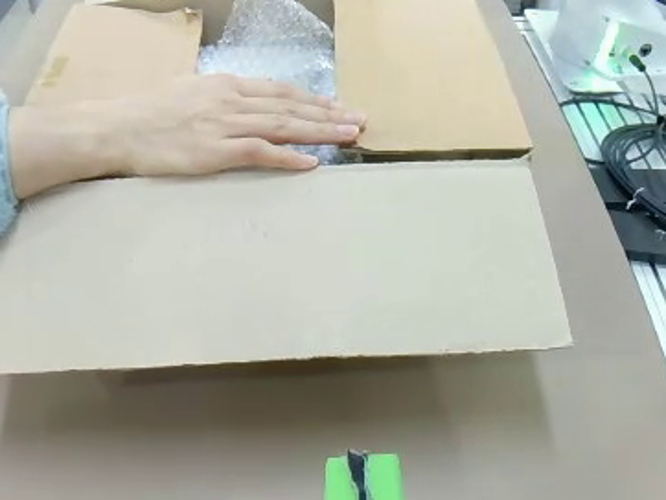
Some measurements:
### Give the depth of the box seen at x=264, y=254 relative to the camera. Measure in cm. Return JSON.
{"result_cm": 36.0}

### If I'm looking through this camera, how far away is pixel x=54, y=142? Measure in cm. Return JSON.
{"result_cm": 36.6}

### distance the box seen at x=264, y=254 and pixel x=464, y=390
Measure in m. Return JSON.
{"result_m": 0.156}

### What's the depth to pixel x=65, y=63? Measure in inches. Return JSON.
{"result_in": 19.2}

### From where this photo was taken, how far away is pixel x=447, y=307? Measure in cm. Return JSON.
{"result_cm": 34.4}

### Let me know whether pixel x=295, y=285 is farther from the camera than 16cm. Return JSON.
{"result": true}

